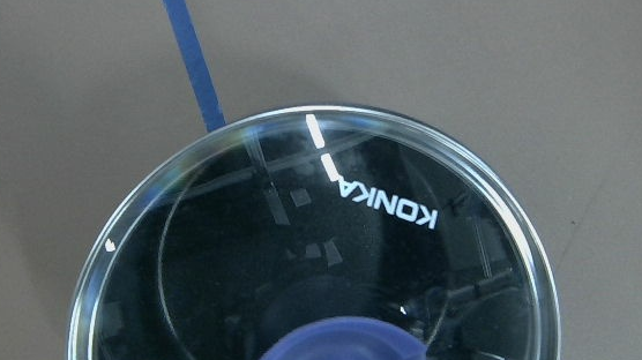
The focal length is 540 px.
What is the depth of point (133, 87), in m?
0.263
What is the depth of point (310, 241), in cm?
23.2
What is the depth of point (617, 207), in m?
0.295
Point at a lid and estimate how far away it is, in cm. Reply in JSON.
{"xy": [298, 218], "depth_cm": 23.1}
